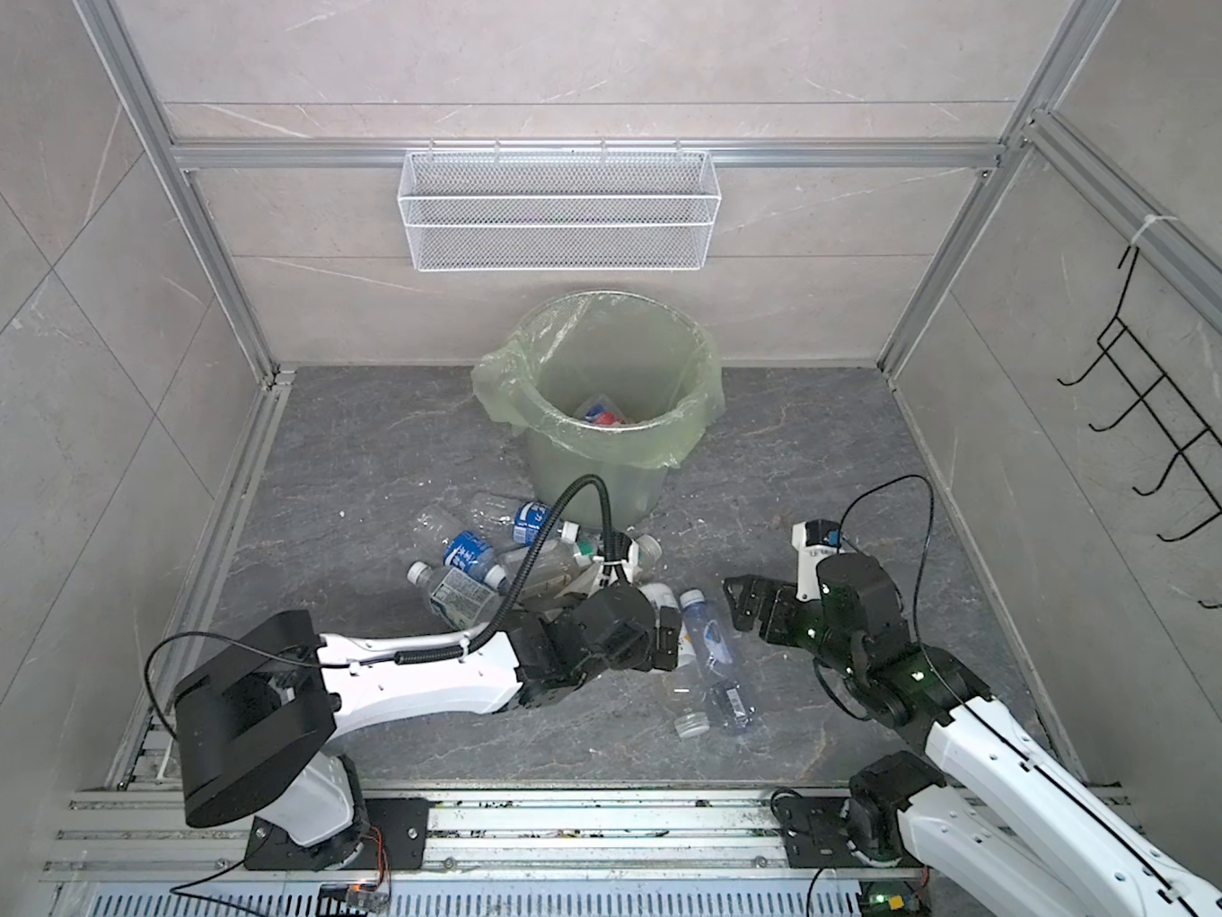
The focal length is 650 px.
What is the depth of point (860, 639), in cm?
61.1
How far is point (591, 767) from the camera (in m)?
0.801
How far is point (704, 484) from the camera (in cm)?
106.6
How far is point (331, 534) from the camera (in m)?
1.007
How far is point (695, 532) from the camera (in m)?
1.011
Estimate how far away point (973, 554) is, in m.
1.047
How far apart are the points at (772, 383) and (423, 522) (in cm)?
68.4
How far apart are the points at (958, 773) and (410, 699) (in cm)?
45.4
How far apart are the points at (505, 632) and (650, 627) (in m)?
0.137
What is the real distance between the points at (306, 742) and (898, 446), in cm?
103.9
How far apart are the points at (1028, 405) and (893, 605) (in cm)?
53.3
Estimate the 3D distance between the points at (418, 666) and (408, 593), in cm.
44.4
